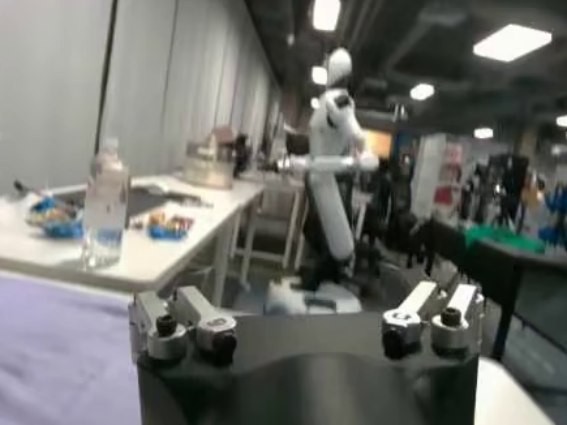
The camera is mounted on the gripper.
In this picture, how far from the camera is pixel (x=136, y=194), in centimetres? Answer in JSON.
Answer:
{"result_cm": 164.7}
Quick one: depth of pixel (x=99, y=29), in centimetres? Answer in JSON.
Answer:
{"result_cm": 297.2}
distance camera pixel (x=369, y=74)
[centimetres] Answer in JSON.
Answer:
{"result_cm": 766.0}
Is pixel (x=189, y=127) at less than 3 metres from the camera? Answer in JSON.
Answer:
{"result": false}
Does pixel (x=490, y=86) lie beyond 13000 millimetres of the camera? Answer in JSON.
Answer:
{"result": false}
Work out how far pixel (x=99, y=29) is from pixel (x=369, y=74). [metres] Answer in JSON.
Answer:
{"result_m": 5.592}
